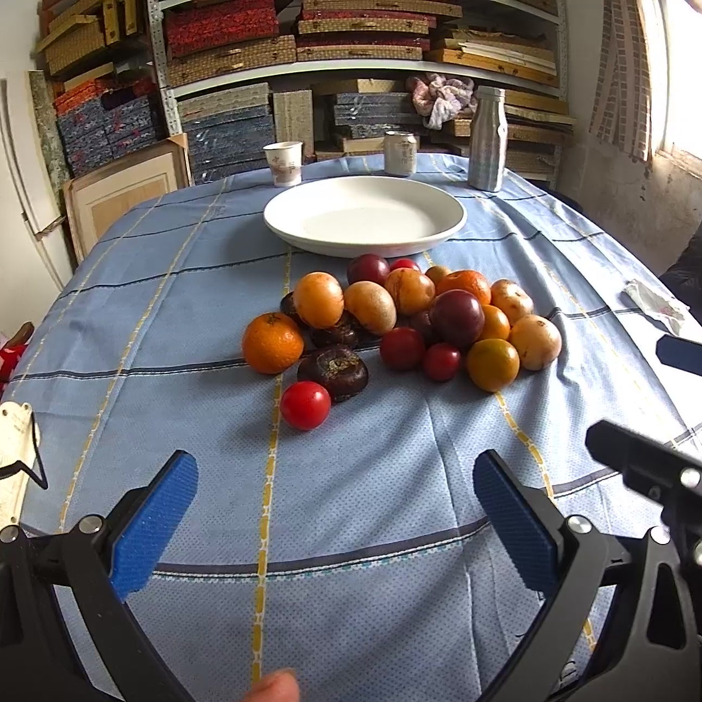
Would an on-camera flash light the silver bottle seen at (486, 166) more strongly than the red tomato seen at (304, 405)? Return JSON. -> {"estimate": "no"}
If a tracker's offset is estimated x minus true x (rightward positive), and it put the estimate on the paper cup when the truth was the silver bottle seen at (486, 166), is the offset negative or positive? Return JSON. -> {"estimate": "negative"}
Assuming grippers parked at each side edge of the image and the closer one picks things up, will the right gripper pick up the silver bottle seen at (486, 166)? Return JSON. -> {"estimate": "yes"}
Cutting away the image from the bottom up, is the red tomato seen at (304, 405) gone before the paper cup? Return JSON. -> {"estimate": "yes"}
